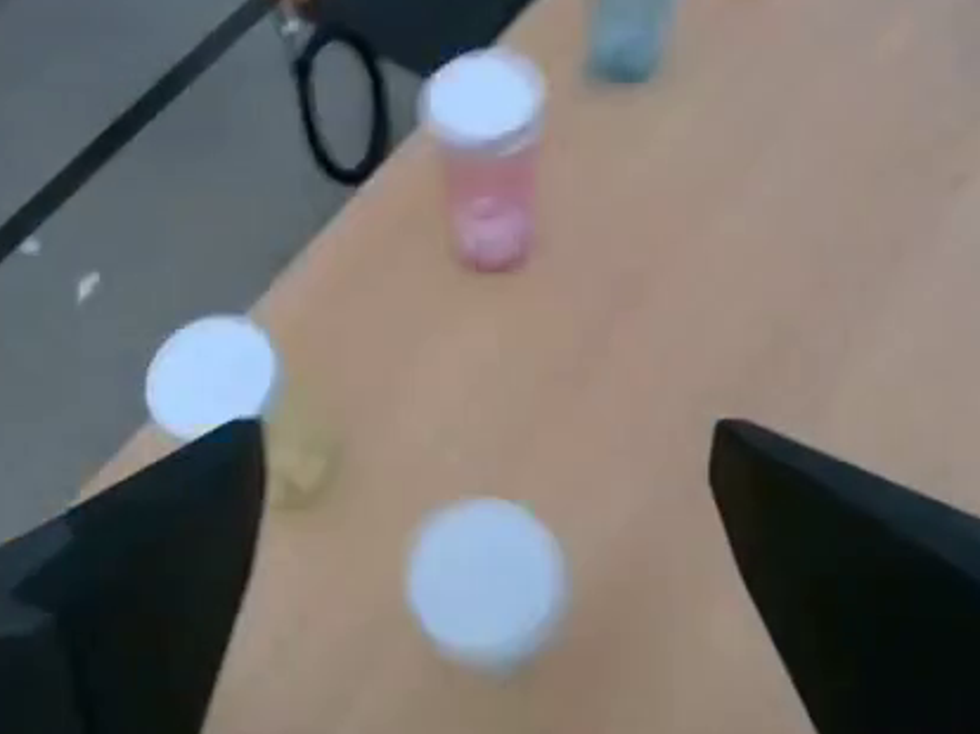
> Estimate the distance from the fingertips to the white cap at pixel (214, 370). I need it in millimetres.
67
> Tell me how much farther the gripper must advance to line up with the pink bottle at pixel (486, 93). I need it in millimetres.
86
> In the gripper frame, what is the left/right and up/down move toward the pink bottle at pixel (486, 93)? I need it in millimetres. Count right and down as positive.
3, -46
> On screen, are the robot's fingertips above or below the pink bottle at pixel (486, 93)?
below
